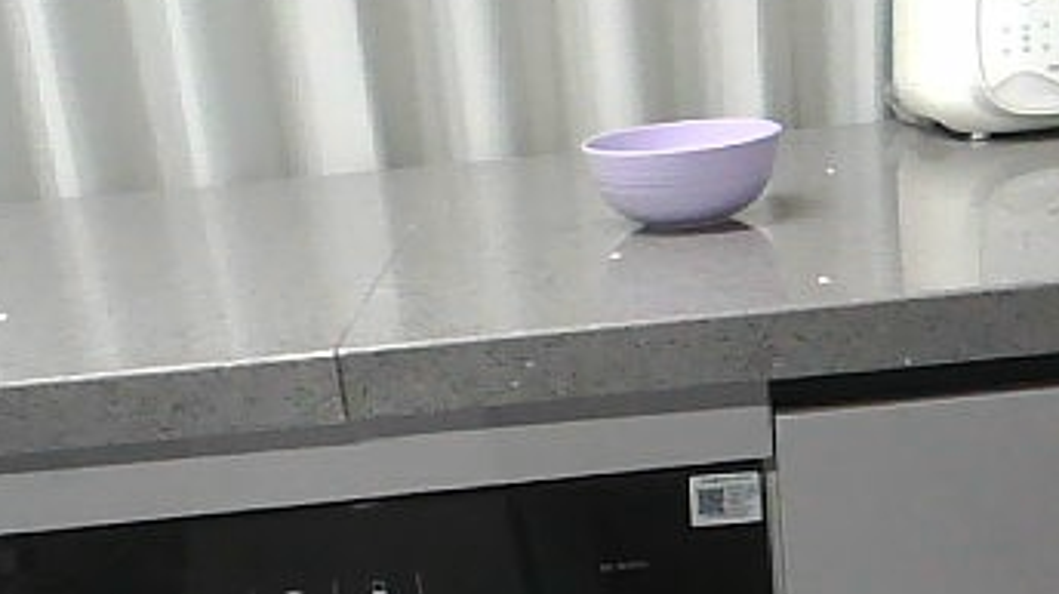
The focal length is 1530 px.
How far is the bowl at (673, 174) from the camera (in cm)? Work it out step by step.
Real size: about 11.5 cm
Opposite edges: (595, 180), (770, 167)
Size in pixels = sqrt((770 - 595)^2 + (180 - 167)^2) = 175 px
Distance = focal length * real size / size in pixels = 1530 * 11.5 / 175 = 100.5 cm
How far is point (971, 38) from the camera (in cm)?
119.1
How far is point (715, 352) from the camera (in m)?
0.811
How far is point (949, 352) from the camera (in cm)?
81.2
